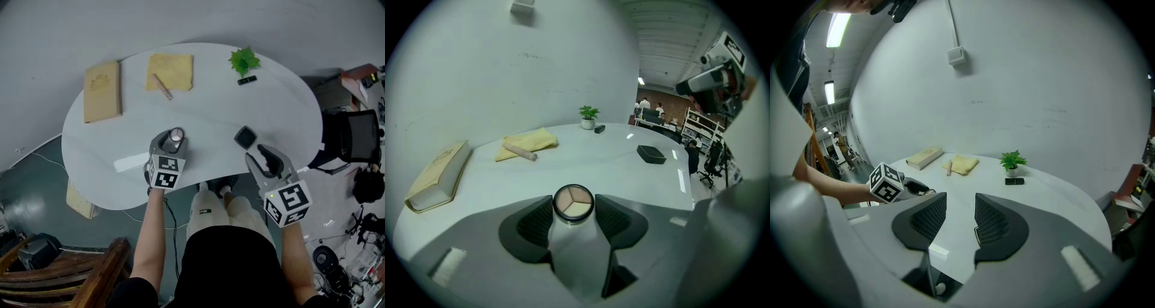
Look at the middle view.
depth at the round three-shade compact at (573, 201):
100 millimetres
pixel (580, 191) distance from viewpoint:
112 millimetres
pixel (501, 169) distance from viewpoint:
160 millimetres
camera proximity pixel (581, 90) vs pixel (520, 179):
pixel (520, 179)
